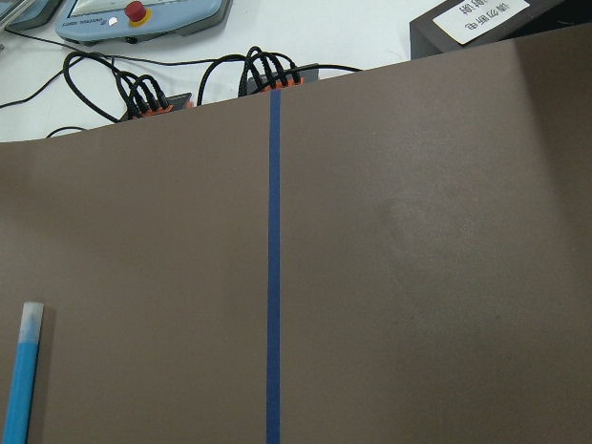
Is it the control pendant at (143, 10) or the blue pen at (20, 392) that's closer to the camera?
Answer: the blue pen
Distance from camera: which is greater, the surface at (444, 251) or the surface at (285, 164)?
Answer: the surface at (285, 164)
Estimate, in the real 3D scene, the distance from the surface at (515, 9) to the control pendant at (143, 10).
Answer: 48.9cm
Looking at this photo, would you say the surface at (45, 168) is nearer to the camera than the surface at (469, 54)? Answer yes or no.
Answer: no
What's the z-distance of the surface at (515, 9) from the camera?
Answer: 43.4cm
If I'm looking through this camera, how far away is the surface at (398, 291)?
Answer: 31.8cm
